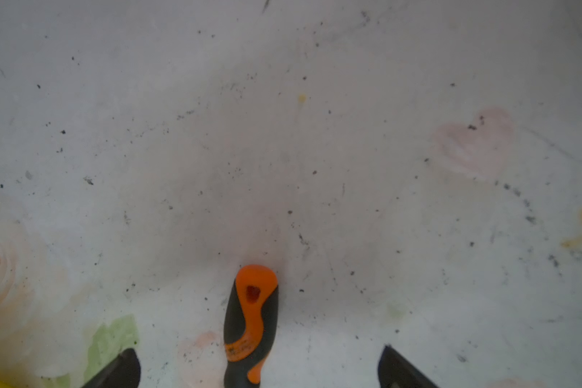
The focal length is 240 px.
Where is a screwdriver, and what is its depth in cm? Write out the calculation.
Position in the image: (251, 343)
Edges: (224, 343), (270, 350)
Size in pixels = √((270 − 224)² + (350 − 343)²) = 47 px
Actual size ≈ 2.2 cm
Distance = focal length × actual size / size in pixels = 240 × 2.2 / 47 = 11.2 cm
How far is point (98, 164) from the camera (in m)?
0.14
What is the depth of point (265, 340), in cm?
11.1
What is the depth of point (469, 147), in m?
0.12
